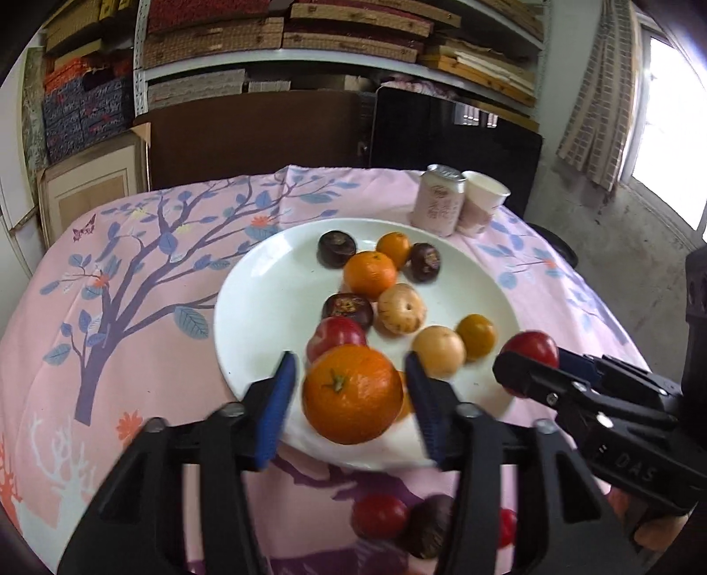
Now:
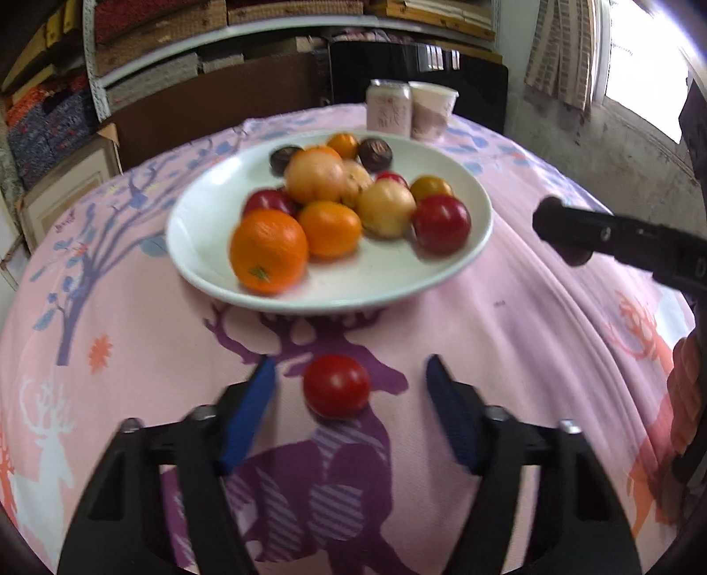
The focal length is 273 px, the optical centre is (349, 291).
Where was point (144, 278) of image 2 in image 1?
[180, 361]
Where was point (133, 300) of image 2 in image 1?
[168, 383]
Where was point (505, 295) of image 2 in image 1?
hidden
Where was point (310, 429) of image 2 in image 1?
[352, 539]
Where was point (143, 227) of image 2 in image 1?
[175, 286]
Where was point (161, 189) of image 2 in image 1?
[193, 235]
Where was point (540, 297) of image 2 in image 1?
hidden
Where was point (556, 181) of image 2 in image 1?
[580, 296]
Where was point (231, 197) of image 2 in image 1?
[278, 286]
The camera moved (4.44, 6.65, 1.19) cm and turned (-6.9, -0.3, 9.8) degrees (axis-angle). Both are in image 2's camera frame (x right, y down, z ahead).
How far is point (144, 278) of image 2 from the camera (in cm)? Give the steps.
Match in image 1: (180, 361)
Lens distortion: too large to triangulate
Estimated depth ≈ 17.8 cm
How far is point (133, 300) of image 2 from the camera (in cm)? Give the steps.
Match in image 1: (168, 383)
Lens distortion: too large to triangulate
Estimated depth ≈ 16.5 cm
